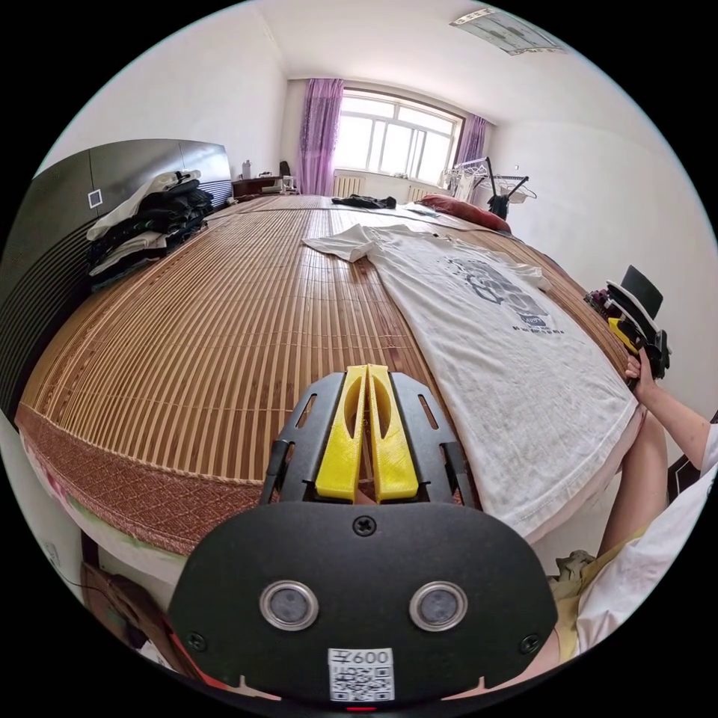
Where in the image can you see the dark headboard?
(44, 247)

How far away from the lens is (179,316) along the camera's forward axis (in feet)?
0.791

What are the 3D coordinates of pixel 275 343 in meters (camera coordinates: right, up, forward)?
(-0.100, 0.025, 0.233)

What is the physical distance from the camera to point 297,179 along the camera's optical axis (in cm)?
248.3

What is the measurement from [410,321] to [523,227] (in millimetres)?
3705

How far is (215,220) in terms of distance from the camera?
70.1 cm

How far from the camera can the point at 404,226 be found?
0.689 metres

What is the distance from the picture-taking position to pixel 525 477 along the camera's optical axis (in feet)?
0.501

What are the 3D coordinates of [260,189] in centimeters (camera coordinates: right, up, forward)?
(-98.0, 169.3, 148.0)

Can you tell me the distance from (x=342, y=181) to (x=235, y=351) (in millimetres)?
4065

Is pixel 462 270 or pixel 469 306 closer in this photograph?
pixel 469 306

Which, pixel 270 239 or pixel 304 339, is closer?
pixel 304 339

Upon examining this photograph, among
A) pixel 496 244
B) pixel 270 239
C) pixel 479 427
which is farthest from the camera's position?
pixel 496 244

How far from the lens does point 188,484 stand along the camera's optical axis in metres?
0.113

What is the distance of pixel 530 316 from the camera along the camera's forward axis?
40.2cm

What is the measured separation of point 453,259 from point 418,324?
43.0cm

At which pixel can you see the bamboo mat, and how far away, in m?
[224, 337], 0.228 m

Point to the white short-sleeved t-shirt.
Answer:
(494, 337)

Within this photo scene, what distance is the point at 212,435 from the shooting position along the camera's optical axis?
0.147m

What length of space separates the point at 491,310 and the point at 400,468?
413 millimetres

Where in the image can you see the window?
(386, 142)
